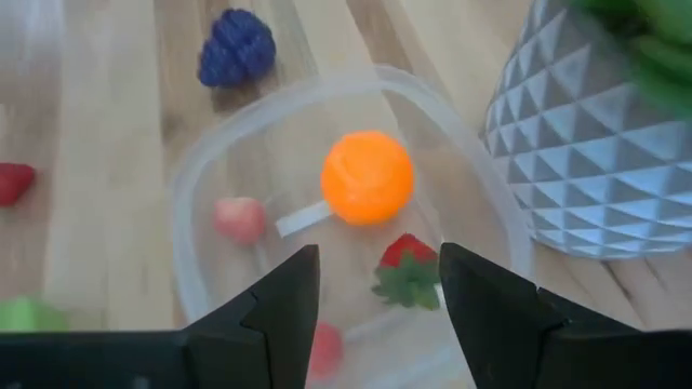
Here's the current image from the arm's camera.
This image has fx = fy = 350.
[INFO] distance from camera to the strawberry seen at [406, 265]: 18 centimetres
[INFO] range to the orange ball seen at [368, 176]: 18 centimetres
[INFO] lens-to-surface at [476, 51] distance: 27 centimetres
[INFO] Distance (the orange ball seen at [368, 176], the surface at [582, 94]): 10 centimetres
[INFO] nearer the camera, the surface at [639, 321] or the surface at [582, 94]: the surface at [582, 94]
